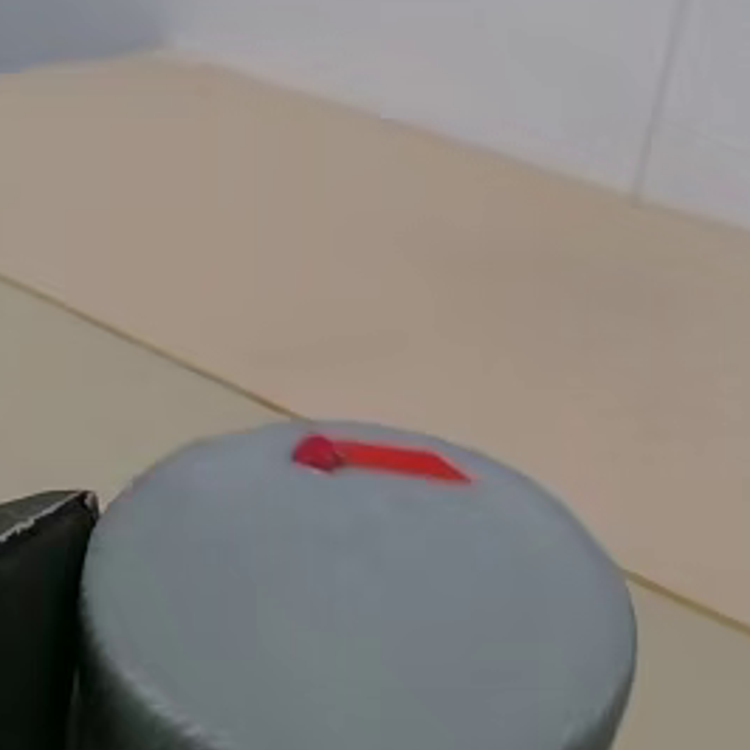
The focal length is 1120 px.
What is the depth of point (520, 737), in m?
0.080
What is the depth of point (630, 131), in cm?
66.6
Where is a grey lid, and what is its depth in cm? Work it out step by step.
Location: (356, 607)
Edges: (88, 645), (632, 645)
Size in pixels = 632 - 88 = 544 px
Real size ~ 4.2 cm
Depth = focal length * real size / size in pixels = 1120 * 4.2 / 544 = 8.6 cm
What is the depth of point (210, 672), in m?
0.078
